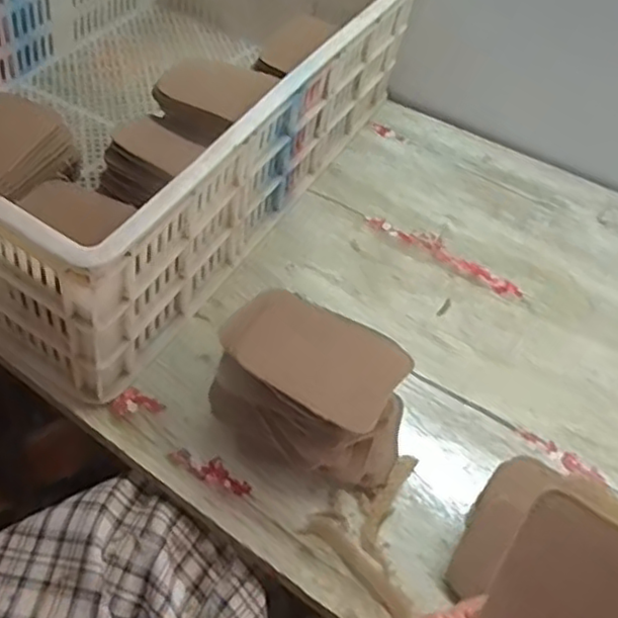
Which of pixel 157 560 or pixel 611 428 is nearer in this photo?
pixel 157 560

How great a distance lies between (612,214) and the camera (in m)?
0.84

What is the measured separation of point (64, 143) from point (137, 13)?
493mm

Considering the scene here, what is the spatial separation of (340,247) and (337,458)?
0.28m

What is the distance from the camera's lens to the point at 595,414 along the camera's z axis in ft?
2.13

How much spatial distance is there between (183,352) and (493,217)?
1.327ft

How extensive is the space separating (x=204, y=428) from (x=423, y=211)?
0.38 meters

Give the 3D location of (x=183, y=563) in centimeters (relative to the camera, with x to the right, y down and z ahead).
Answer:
(-9.4, 18.6, 51.7)

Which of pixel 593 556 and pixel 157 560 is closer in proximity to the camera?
pixel 593 556

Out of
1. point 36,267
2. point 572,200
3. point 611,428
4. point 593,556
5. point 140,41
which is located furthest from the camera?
point 140,41

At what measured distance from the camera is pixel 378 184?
0.82 meters

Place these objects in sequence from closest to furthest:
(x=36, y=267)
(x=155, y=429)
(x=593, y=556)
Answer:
(x=593, y=556) → (x=36, y=267) → (x=155, y=429)

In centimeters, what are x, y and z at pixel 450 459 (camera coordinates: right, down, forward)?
(11.1, 11.9, 59.3)

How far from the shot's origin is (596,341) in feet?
2.32

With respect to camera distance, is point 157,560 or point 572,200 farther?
point 572,200

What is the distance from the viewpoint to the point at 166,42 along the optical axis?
93.2cm

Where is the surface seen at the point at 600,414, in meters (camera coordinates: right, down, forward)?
(0.248, 0.087, 0.649)

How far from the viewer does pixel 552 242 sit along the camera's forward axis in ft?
2.61

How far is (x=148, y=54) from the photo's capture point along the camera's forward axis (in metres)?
0.91

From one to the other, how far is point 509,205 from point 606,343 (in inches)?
7.87

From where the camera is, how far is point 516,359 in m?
0.67

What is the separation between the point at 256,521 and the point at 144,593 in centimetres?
9.4

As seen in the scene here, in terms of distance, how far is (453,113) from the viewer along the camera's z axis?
93.5cm
